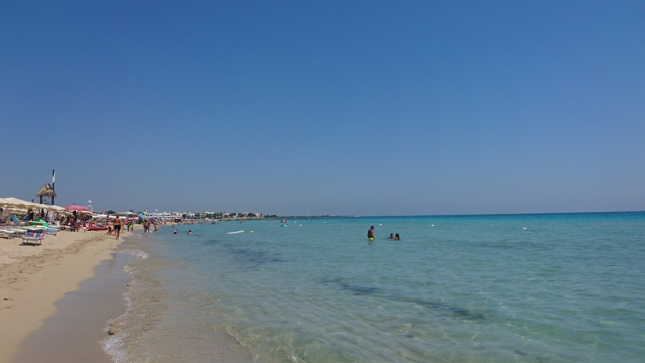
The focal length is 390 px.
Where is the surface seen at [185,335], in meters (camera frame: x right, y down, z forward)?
(-2.25, 2.54, 6.39)

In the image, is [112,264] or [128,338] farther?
[112,264]

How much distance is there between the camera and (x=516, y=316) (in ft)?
24.6

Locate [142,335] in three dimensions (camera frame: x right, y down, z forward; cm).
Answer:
(-290, 249, 628)

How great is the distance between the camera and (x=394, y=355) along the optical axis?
557cm

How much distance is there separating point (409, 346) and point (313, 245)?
21501 millimetres

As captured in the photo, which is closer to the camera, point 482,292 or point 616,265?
point 482,292

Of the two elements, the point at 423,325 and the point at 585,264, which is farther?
the point at 585,264

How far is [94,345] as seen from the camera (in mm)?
5752

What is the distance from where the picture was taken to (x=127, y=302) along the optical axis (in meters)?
8.94

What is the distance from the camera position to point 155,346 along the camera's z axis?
574cm

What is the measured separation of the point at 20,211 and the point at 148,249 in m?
30.3

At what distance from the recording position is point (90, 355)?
5285 mm

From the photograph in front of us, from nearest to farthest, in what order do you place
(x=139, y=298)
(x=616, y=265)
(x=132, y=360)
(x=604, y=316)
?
1. (x=132, y=360)
2. (x=604, y=316)
3. (x=139, y=298)
4. (x=616, y=265)

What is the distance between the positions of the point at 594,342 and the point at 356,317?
399cm

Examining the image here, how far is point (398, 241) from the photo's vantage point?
98.7 ft

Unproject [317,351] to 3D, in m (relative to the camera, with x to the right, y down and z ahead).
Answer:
(-0.07, 2.54, 5.72)

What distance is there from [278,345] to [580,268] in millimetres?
12695

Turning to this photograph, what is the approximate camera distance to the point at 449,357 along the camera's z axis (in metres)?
5.48

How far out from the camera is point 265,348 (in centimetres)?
584

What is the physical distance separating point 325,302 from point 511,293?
479 cm

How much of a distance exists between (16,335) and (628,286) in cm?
1362

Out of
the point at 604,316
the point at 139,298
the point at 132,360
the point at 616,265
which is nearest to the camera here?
the point at 132,360
